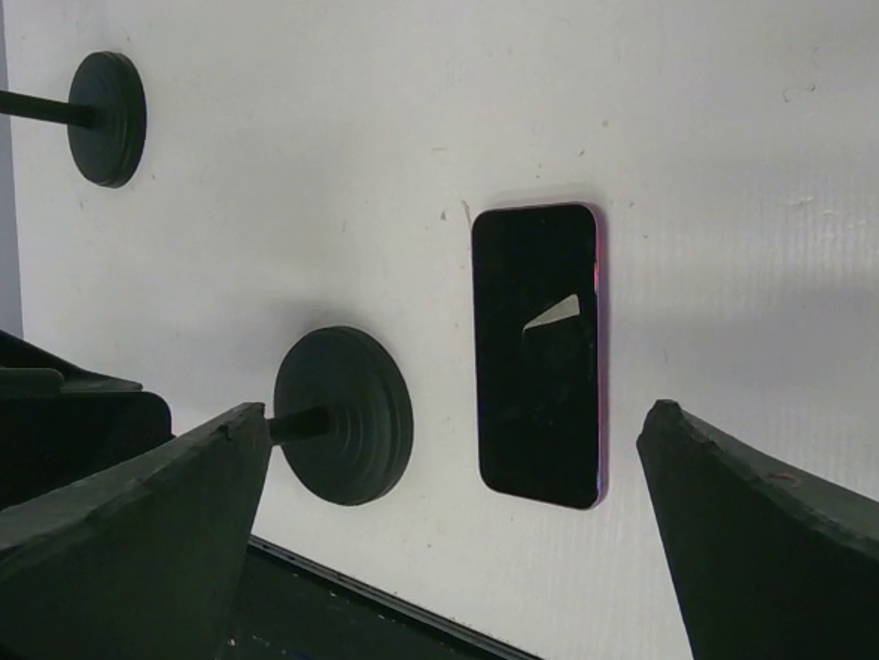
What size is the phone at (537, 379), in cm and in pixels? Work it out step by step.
Real size ≈ 14.4 cm
Edges: (534, 208), (540, 500)
Apparent size = sqrt((540 - 534)^2 + (500 - 208)^2) = 292 px
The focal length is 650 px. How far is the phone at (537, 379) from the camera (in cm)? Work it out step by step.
Distance from the camera = focal length * real size / apparent size = 650 * 14.4 / 292 = 32.1 cm
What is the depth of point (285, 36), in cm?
41.7
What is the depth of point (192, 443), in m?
0.11
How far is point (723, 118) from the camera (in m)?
0.26
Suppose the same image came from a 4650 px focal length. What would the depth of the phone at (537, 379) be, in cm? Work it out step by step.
Distance from the camera = focal length * real size / apparent size = 4650 * 14.4 / 292 = 229.3 cm
